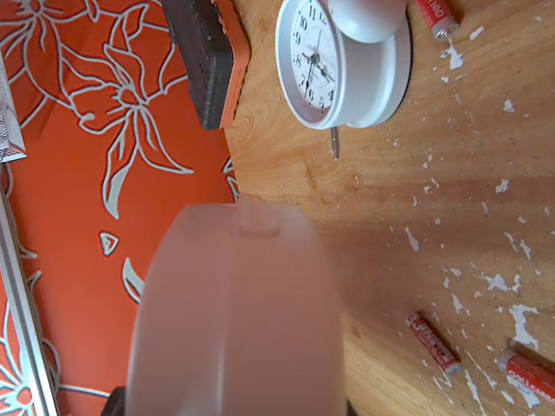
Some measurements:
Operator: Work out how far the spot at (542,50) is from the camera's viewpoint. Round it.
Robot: 22 cm.
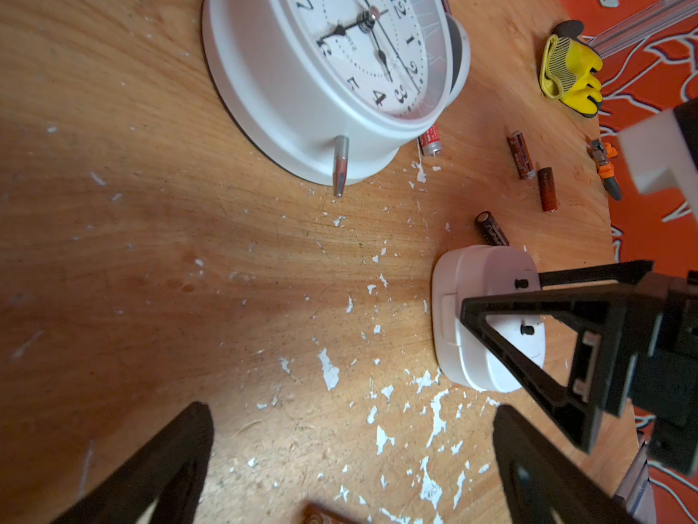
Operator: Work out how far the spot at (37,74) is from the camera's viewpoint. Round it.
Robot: 10 cm.
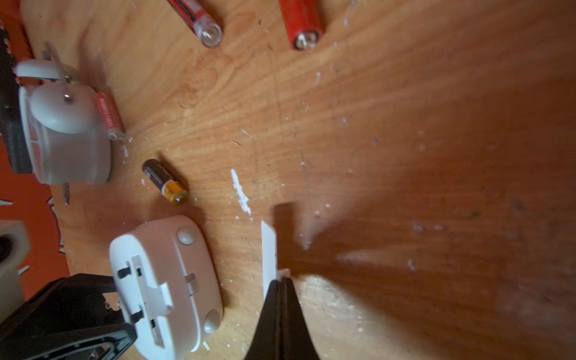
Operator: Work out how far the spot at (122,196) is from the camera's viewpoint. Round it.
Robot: 24 cm.
